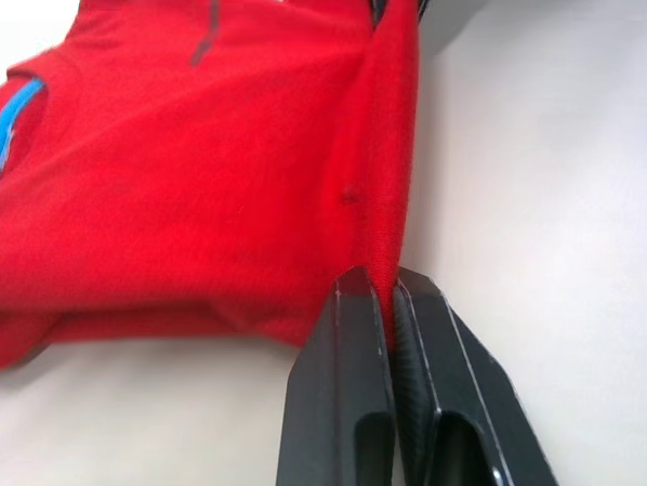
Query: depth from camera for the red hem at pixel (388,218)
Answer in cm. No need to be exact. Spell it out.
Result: Ten centimetres
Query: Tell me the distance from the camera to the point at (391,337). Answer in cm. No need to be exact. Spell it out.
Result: Seven centimetres
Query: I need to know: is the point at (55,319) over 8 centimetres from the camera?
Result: Yes
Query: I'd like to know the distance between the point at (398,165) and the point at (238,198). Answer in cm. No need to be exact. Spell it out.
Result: Four centimetres
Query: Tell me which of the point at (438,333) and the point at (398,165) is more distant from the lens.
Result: The point at (398,165)
